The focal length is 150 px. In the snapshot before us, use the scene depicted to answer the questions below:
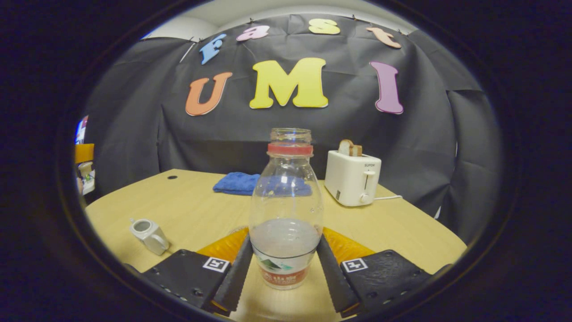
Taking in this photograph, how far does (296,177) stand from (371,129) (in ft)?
1.907

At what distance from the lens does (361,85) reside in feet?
1.552

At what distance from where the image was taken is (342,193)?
1.330 feet

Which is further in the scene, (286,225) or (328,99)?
(328,99)

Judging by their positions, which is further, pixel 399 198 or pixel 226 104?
pixel 226 104

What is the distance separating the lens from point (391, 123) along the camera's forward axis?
18.89 inches

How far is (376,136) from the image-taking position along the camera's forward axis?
526 mm

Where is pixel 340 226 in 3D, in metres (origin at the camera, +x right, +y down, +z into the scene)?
(0.125, 0.167, 0.293)

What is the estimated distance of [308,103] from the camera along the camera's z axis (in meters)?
0.564

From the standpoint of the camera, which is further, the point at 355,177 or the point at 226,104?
the point at 226,104

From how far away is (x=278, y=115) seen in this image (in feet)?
2.001

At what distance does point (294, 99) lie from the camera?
1.890 feet

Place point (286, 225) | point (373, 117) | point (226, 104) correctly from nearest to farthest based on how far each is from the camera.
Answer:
point (286, 225) → point (373, 117) → point (226, 104)

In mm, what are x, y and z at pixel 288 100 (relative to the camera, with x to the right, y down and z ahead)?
(2, -324, 587)

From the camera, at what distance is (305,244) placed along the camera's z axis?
0.313 feet

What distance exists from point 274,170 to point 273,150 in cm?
1.6

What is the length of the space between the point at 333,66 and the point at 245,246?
2.478ft

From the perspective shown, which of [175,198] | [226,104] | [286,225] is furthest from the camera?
[226,104]

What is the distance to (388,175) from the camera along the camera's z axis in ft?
1.810

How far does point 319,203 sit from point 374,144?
0.581m

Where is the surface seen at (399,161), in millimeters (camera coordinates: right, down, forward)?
(512, -16, 510)

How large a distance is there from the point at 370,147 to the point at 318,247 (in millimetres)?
579

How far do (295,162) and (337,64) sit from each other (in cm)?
69.6
